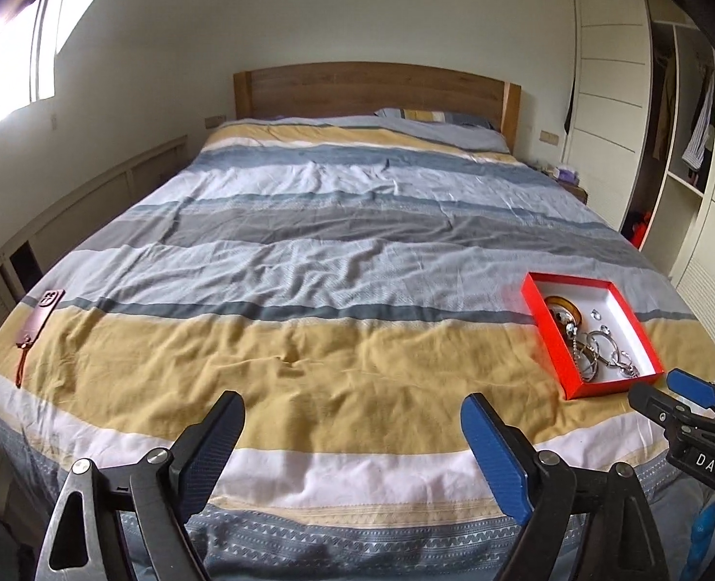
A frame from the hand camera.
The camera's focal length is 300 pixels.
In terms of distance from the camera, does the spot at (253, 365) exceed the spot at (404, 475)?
yep
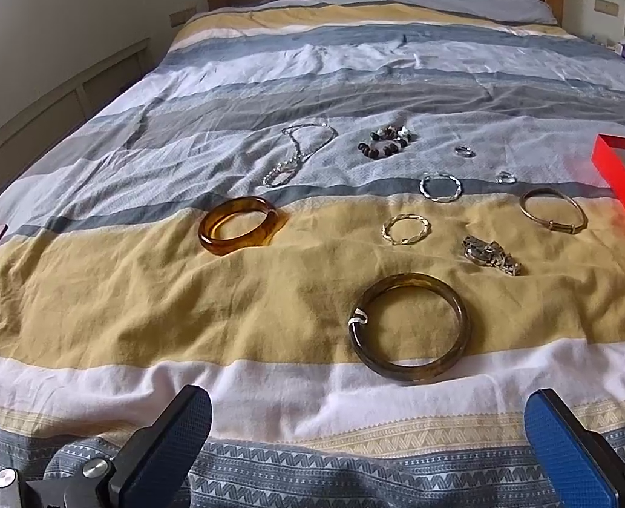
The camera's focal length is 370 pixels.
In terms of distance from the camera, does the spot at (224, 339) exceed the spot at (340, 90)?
nope
